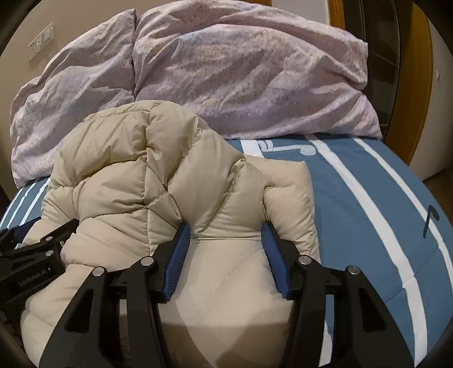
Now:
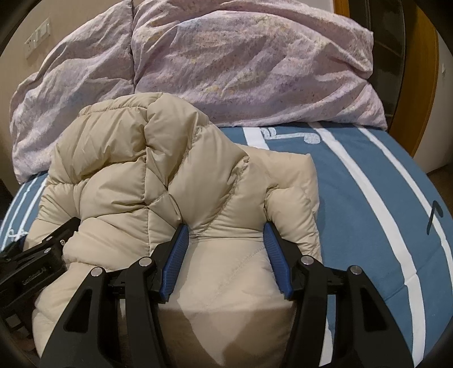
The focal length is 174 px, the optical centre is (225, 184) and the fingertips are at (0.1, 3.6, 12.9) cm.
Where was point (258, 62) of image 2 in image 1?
[256, 76]
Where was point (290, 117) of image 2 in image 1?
[287, 130]
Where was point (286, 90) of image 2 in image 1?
[282, 103]
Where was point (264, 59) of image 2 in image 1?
[262, 73]
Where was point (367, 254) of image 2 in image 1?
[363, 257]
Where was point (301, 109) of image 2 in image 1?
[297, 121]
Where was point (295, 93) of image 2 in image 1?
[291, 106]
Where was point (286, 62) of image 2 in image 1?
[283, 75]
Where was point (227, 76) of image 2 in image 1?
[226, 90]
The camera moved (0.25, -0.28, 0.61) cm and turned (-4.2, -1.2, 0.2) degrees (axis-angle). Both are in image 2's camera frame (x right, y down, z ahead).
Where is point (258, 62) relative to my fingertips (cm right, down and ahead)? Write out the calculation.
Same point in image 1: (256, 76)
Lens distortion: too large to triangulate
Depth by eye ≈ 22.3 cm
Right of the camera ≈ 5.3 cm
Down from the camera ≈ -19.5 cm
From the fingertips = (right, down, depth) - fingertips = (5.3, -19.5, 22.3) - (0.1, 3.6, 12.9) = (5.2, -23.1, 9.4) cm
Between the fingers? no
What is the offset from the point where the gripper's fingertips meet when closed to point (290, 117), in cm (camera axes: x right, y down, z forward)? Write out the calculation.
Same point in image 1: (287, 130)
Lens distortion: too large to triangulate
Depth by eye ≈ 27.2 cm
Right of the camera ≈ 11.5 cm
Down from the camera ≈ -11.7 cm
From the fingertips = (right, down, depth) - fingertips = (11.5, -11.7, 27.2) - (0.1, 3.6, 12.9) = (11.4, -15.3, 14.3) cm
Between the fingers? no
